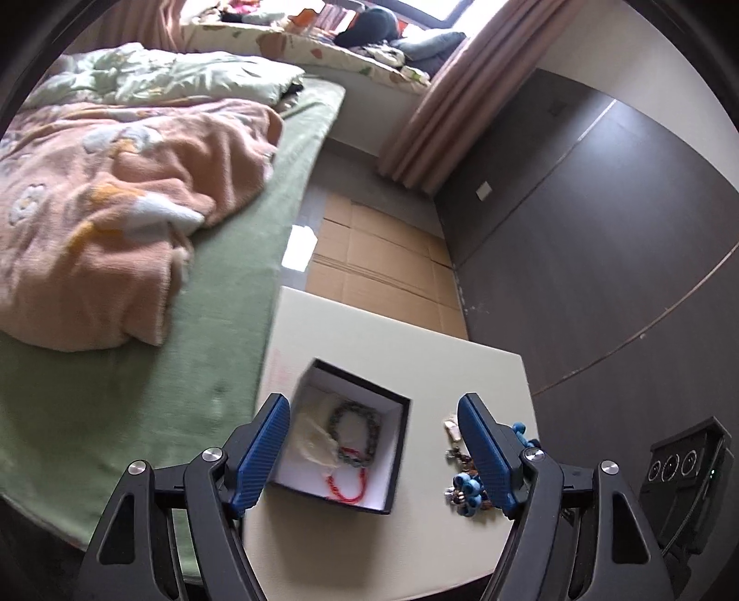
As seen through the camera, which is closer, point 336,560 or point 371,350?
point 336,560

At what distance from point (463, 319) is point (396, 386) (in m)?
0.954

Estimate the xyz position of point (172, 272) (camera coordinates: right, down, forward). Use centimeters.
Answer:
(-19.5, -4.8, 22.7)

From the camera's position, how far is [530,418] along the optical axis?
0.417 meters

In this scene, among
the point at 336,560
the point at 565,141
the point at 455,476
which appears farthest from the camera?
the point at 565,141

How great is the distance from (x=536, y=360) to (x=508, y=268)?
15.79 inches

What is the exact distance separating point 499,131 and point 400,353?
61.03 inches

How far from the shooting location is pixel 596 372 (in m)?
0.596

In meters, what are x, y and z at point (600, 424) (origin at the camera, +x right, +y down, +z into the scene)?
(0.608, 0.274, 0.539)

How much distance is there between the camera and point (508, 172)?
111.1 centimetres

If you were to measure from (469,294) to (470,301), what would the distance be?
35 millimetres

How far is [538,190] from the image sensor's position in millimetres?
932

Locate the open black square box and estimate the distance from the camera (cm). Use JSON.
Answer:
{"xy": [401, 444], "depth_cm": 24.4}

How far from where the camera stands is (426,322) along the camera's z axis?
43.04 inches

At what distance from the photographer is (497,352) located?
467mm

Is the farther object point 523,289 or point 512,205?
point 512,205

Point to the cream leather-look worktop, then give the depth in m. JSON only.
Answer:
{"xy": [416, 546], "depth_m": 0.236}

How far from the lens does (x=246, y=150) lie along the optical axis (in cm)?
35.5

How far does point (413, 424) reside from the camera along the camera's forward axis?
324mm
